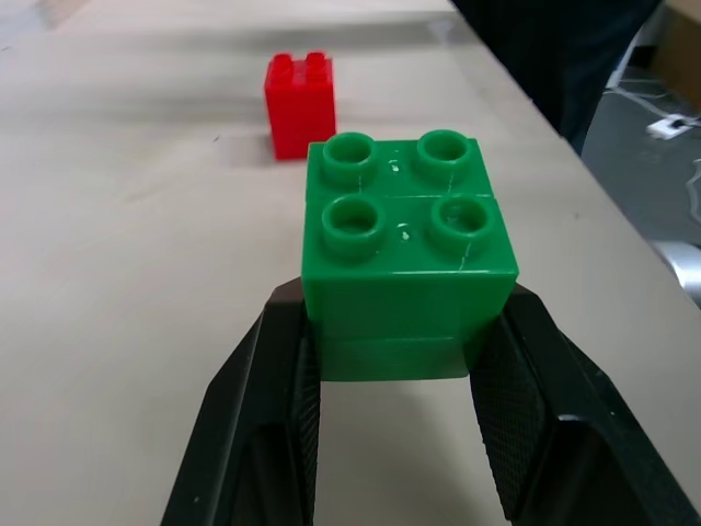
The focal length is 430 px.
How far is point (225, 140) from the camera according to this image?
0.227 metres

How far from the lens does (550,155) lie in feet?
0.693

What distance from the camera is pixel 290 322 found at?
74mm

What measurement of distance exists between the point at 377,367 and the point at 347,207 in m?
0.032

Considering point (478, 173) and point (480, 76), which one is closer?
point (478, 173)

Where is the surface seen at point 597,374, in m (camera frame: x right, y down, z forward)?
(0.037, 0.016, 0.064)

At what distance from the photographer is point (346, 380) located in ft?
0.285

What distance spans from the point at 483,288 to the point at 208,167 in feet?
0.583

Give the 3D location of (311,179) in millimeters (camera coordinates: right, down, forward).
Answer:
(-7, -16, 80)

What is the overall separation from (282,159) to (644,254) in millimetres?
161

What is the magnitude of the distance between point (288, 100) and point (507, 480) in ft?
0.562

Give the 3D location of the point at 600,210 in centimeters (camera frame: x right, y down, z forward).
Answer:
(10.5, -2.2, 17.9)

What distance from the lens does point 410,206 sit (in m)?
0.075

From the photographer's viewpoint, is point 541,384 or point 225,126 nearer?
point 541,384

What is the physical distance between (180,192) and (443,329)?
0.162 metres

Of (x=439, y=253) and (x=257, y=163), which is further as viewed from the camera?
(x=257, y=163)

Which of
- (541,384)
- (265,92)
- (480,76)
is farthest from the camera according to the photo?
(480,76)

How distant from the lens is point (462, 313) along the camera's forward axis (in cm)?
7.2

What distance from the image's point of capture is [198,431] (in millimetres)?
60

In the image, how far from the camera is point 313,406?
74mm

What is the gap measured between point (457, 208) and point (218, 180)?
15.8 centimetres

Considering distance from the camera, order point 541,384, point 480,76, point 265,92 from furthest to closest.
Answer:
point 480,76, point 265,92, point 541,384

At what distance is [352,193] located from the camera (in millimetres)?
72
